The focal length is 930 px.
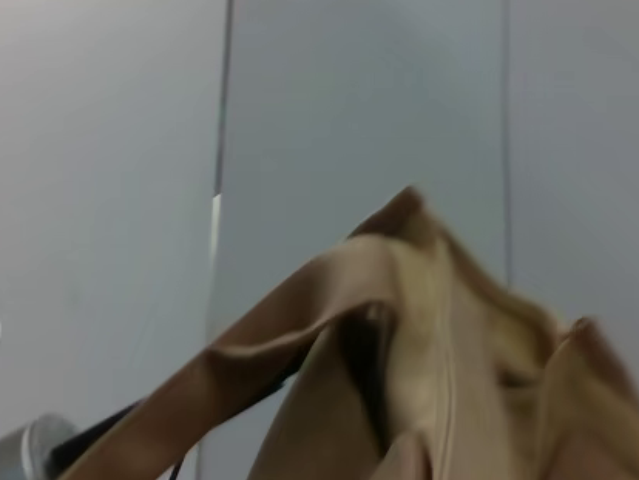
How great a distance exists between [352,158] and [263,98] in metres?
0.168

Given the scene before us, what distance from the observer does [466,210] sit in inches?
33.01

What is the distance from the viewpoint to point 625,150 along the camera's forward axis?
74.1 cm

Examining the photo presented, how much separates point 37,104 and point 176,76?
175mm

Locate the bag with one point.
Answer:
[439, 462]

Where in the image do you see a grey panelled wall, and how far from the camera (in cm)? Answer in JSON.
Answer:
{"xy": [361, 60], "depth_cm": 96.6}

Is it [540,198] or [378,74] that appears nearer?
[540,198]

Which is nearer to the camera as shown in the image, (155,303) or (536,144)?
(536,144)

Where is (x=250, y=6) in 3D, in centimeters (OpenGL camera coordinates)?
(-8.0, 27.3, -110.7)

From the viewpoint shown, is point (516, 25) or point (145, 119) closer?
point (516, 25)

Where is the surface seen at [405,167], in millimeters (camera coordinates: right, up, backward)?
(83, 70, -898)

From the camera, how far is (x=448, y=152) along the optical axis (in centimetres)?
86.5

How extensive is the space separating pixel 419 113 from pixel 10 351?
1.448 ft

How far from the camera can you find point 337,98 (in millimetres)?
980

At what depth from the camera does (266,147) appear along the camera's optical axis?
1041 mm

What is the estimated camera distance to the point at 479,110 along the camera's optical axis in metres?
0.850

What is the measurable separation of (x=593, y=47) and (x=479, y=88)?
11.5 cm

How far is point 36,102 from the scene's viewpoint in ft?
3.052

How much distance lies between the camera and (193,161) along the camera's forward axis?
41.53 inches
